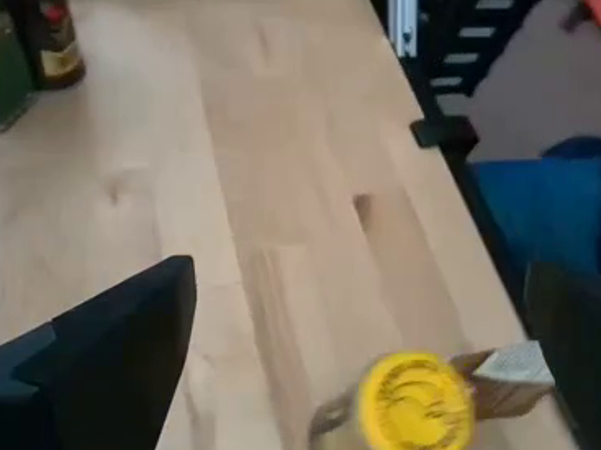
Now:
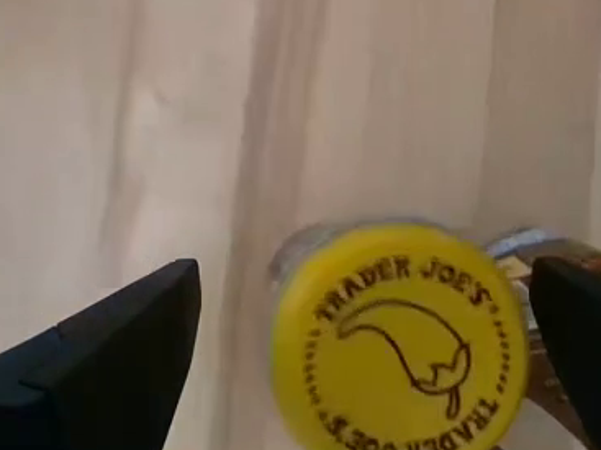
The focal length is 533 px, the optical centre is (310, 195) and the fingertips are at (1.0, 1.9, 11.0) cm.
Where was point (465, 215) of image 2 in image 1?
[400, 346]
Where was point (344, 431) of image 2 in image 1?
[415, 445]
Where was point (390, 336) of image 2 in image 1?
[411, 398]
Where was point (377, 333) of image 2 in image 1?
[405, 399]
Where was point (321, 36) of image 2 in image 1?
[285, 290]
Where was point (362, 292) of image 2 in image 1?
[392, 383]
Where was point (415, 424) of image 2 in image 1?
[435, 433]
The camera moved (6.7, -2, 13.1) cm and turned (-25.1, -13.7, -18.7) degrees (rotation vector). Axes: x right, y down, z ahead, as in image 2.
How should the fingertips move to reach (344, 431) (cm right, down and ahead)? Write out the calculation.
Same point in image 1: (415, 445)
Lens distortion: small
With the camera's turn undone = (415, 445) rotated by (25.1, 13.7, 18.7) degrees = (489, 244)
Disparity in y = 244 − 431 = -187 px
Pixels from centre = 244 − 195 = 49 px
Depth = (focal length × move down − pixels from centre × move ahead) ÷ disparity = (533 × (-2) − 49 × 13.1) ÷ (-187) = (-1066 − 641.9) ÷ (-187) = -1707.9 ÷ (-187) = 9.1 cm
Right of the camera = (x − centre x) × depth ÷ focal length = (344 − 310) × 9.1 ÷ 533 = 0.6 cm
Down from the camera = (y − centre y) × depth ÷ focal length = (431 − 195) × 9.1 ÷ 533 = 4.0 cm
From the fingertips = (right, down, depth) − fingertips = (0.6, 4.0, 9.1) − (1.0, 1.9, 11.0) = (-0.4, 2.1, -1.9) cm
Between the fingers? maybe
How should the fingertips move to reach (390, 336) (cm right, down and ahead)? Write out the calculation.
Same point in image 1: (411, 398)
Lens distortion: small
With the camera's turn undone = (411, 398) rotated by (25.1, 13.7, 18.7) degrees = (504, 205)
Disparity in y = 205 − 336 = -131 px
Pixels from centre = 205 − 195 = 10 px
Depth = (focal length × move down − pixels from centre × move ahead) ÷ disparity = (533 × (-2) − 10 × 13.1) ÷ (-131) = (-1066 − 131) ÷ (-131) = -1197 ÷ (-131) = 9.1 cm
Right of the camera = (x − centre x) × depth ÷ focal length = (390 − 310) × 9.1 ÷ 533 = 1.4 cm
Down from the camera = (y − centre y) × depth ÷ focal length = (336 − 195) × 9.1 ÷ 533 = 2.4 cm
From the fingertips = (right, down, depth) − fingertips = (1.4, 2.4, 9.1) − (1.0, 1.9, 11.0) = (0.4, 0.5, -1.9) cm
Between the fingers? yes
